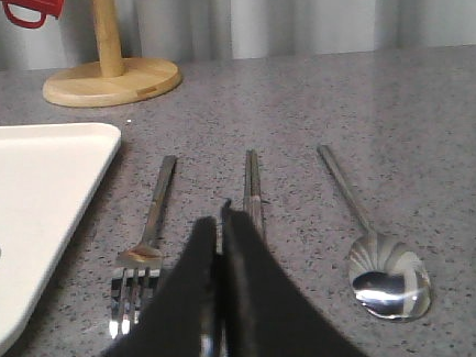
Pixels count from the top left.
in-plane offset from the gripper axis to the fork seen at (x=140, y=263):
Left by 39 millimeters, then down by 91 millimeters.
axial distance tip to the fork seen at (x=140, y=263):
121 millimeters.
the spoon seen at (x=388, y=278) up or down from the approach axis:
Down.
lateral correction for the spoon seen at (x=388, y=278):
Right by 78 millimeters.
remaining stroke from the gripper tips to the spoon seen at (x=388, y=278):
113 millimeters.
